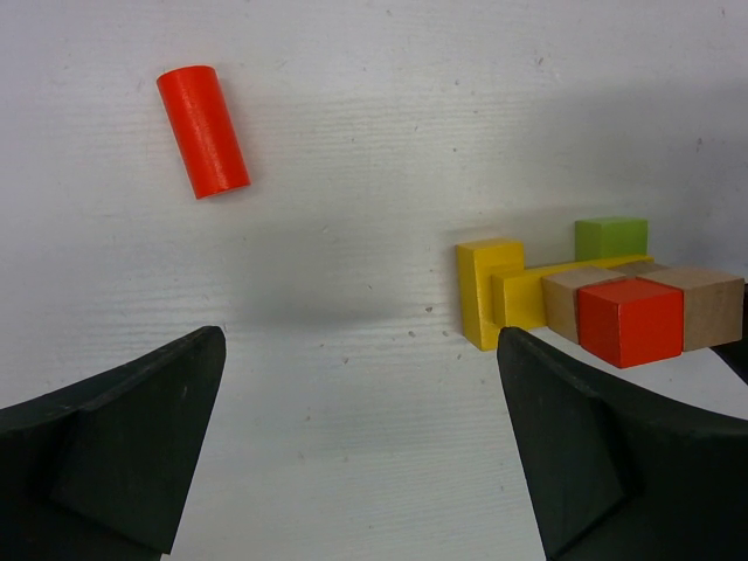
The yellow block at x=486, y=257 or the green block at x=616, y=236: which is farther from the fingertips of the gripper?
Answer:
the green block
closer to the fingertips — the red cube at x=632, y=316 or the small red cylinder?
Answer:
the red cube
